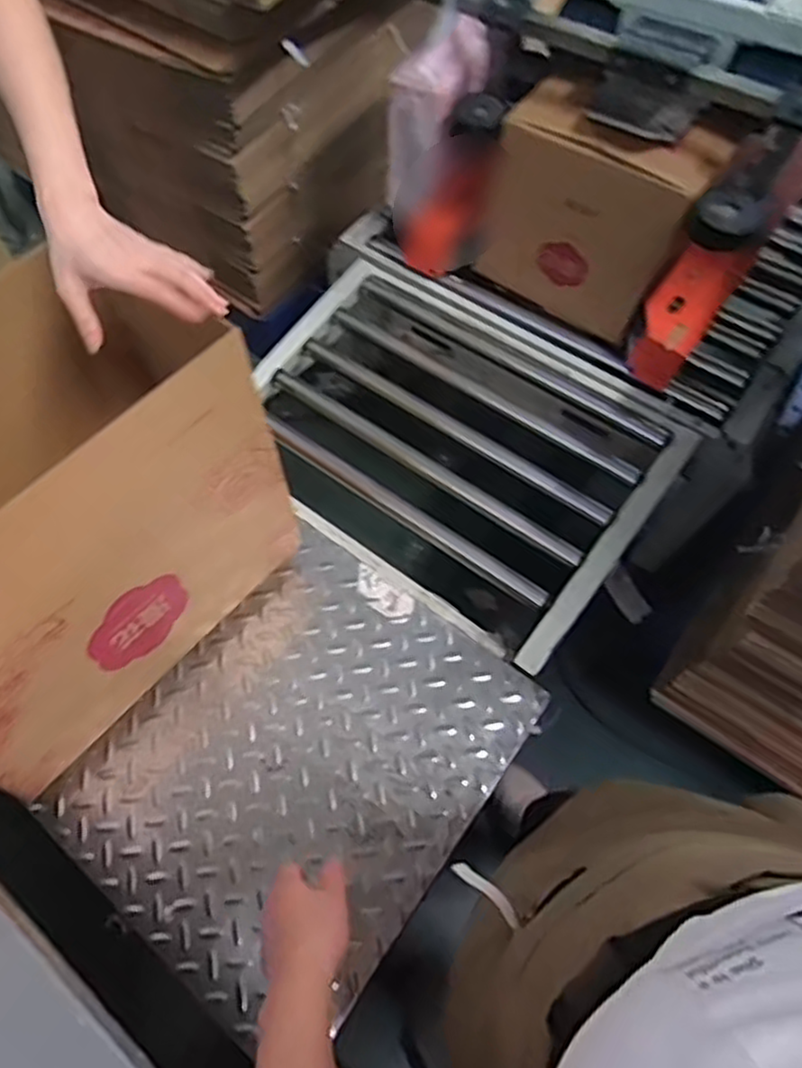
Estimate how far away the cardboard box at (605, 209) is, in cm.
101.3
